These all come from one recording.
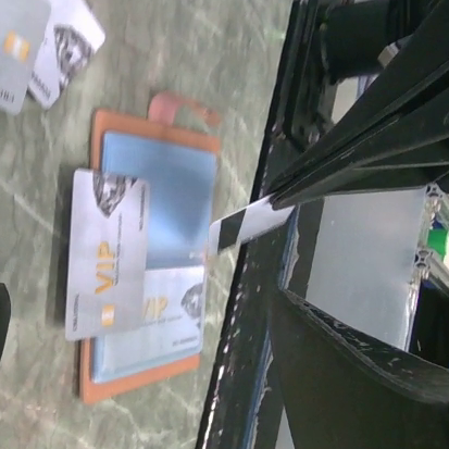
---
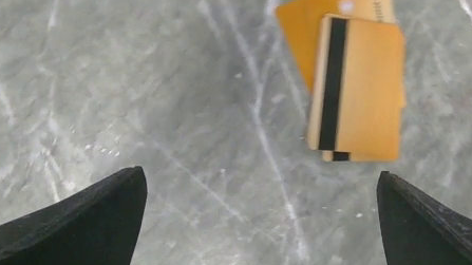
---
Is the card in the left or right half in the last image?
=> right
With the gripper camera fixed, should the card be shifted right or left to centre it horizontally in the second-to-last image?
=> right
